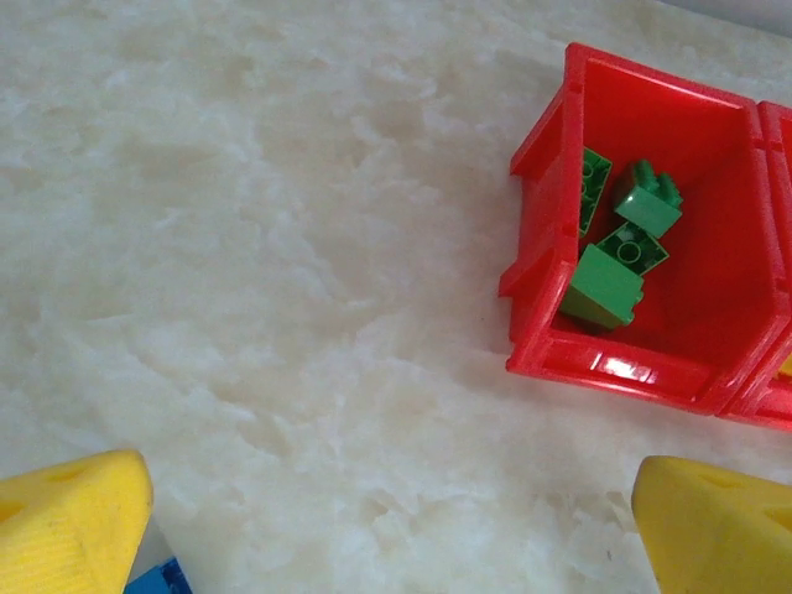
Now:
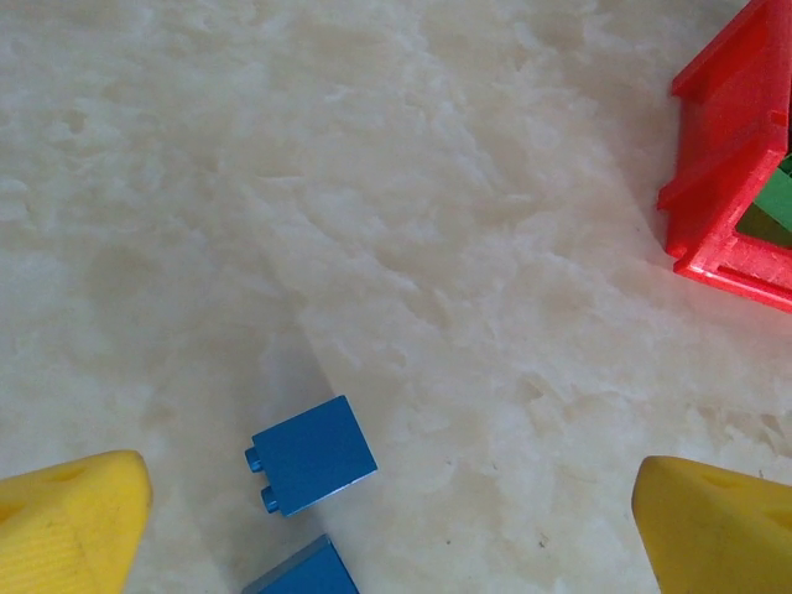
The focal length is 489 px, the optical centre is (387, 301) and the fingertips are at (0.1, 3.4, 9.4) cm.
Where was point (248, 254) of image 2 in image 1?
[73, 407]
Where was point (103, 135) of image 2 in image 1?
out of view
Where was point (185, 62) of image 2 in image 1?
[3, 204]
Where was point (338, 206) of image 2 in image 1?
[171, 340]
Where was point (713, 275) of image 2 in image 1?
[540, 370]
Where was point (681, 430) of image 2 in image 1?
[529, 522]
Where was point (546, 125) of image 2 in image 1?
[386, 222]
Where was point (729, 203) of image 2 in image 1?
[538, 308]
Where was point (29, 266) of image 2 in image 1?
out of view
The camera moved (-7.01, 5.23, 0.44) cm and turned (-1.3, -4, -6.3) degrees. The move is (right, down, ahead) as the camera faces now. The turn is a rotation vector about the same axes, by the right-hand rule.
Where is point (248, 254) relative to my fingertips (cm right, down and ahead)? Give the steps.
Match in image 1: (73, 407)
Lens distortion: small
Corrected for the turn = (73, 407) rotated by (1.3, 4, 6.3) degrees = (112, 360)
Parallax in x = 112 − 248 = -136 px
Pixels from centre = 112 − 387 = -275 px
Depth = (focal length × move right − pixels from centre × move ahead) ÷ parallax = (489 × (-7.01) − (-275) × 0.44) ÷ (-136) = (-3427.89 − (-121)) ÷ (-136) = -3306.89 ÷ (-136) = 24.3 cm
Right of the camera = (x − centre x) × depth ÷ focal length = (248 − 387) × 24.3 ÷ 489 = -6.9 cm
Down from the camera = (y − centre y) × depth ÷ focal length = (254 − 301) × 24.3 ÷ 489 = -2.3 cm
From the fingertips = (right, down, depth) − fingertips = (-6.9, -2.3, 24.3) − (0.1, 3.4, 9.4) = (-7.0, -5.7, 14.9) cm
Would the fingertips close on that exact spot? no
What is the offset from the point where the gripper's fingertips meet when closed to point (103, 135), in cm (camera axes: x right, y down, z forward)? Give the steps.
Match in image 1: out of view, so can't triangulate
Depth ≈ 24.5 cm
Right of the camera ≈ -14.5 cm
Down from the camera ≈ -8.4 cm
From the fingertips = (right, down, depth) − fingertips = (-14.5, -8.4, 24.5) − (0.1, 3.4, 9.4) = (-14.6, -11.8, 15.1) cm
Would the fingertips close on that exact spot? no
